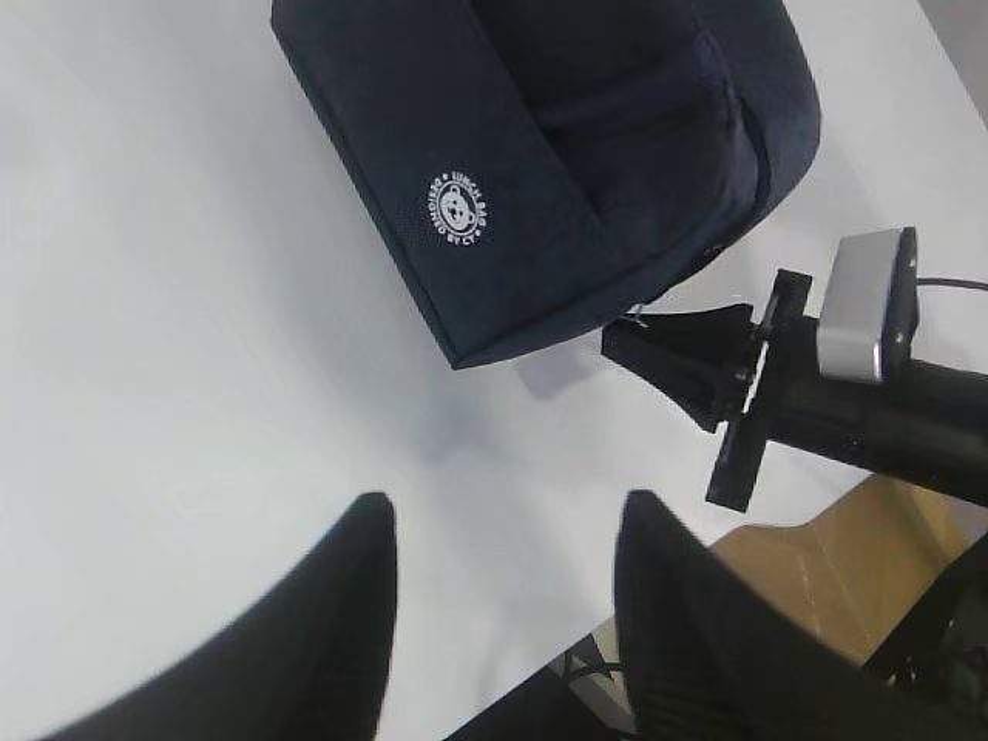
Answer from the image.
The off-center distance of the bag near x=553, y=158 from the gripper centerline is 0.022 m to the right.
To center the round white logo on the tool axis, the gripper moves 0.023 m to the left and 0.003 m up.
